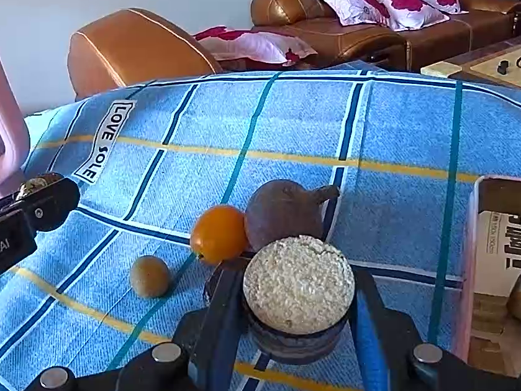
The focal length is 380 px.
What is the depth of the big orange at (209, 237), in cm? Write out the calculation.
Physical size ≈ 3.6 cm
Endpoints: (190, 245), (244, 224)
Apparent size = √((244 − 190)² + (245 − 224)²) = 58 px
Distance = focal length × physical size / apparent size = 380 × 3.6 / 58 = 23.6 cm
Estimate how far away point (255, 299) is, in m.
0.10
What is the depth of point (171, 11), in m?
2.06
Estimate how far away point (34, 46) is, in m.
1.67
